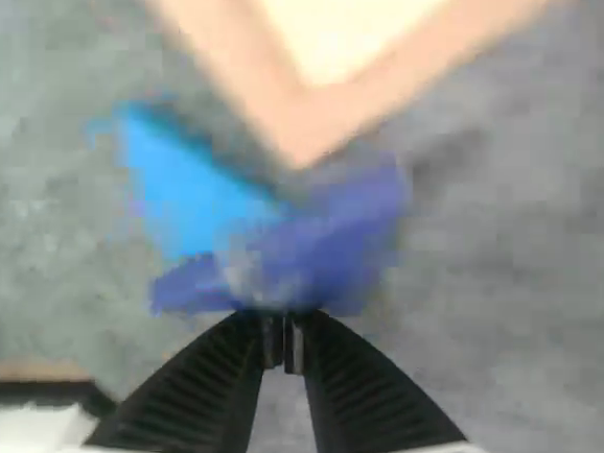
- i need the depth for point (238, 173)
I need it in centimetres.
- Around 10.3 centimetres
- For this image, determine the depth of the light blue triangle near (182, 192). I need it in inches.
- Around 4.2 inches
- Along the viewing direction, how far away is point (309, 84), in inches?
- Around 3.4 inches
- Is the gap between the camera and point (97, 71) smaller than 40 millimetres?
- No
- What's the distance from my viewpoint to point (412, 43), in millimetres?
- Around 80 millimetres
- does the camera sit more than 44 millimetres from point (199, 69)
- Yes
